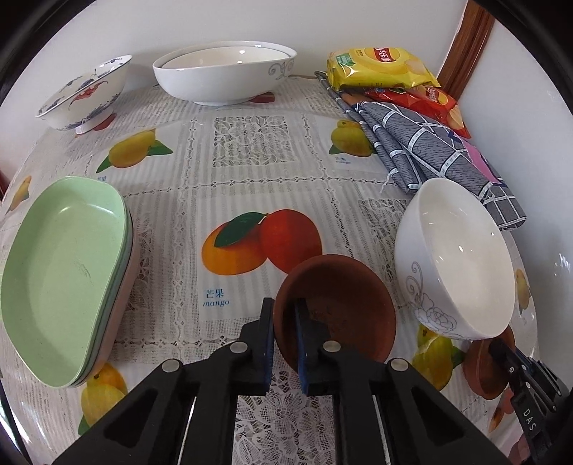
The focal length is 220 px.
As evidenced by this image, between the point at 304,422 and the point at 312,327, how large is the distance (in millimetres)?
71

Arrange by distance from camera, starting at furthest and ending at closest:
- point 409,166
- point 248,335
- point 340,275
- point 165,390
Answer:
point 409,166 → point 340,275 → point 248,335 → point 165,390

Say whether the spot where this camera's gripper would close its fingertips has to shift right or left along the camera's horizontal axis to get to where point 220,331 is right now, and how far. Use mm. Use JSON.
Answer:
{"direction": "left", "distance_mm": 38}

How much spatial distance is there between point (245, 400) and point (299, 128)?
0.251m

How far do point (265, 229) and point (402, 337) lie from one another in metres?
0.129

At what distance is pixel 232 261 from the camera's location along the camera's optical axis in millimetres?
143

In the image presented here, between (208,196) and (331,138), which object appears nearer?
(208,196)

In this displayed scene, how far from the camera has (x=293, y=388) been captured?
0.369 feet

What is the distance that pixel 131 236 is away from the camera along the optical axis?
0.106 metres

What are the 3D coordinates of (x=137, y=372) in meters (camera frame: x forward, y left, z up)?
(0.100, 0.092, -0.078)

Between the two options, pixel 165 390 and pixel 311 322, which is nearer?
pixel 165 390

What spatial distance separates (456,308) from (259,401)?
0.120 m

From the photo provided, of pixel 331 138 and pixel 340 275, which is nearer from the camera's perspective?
pixel 340 275

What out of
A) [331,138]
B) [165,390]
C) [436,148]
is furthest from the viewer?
[331,138]

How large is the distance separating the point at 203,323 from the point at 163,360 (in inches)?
1.44

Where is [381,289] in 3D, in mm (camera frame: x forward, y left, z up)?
(117, -57, -23)

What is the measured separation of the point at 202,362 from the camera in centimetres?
7.1

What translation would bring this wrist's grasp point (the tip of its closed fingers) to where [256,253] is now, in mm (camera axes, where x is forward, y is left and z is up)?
(18, 18, 32)

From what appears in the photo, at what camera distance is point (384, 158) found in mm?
209

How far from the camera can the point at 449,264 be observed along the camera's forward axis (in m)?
0.150

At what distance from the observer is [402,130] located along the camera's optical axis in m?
0.175

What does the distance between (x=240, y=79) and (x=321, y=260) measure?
0.209 metres

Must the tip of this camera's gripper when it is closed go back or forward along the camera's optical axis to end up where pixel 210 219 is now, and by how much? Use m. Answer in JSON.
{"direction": "forward", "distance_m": 0.025}

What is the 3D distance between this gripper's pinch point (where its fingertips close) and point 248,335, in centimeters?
4.5

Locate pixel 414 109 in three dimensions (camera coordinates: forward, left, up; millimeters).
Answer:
(268, -224, 237)

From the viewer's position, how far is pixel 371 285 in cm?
12.0

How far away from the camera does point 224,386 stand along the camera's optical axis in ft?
0.188
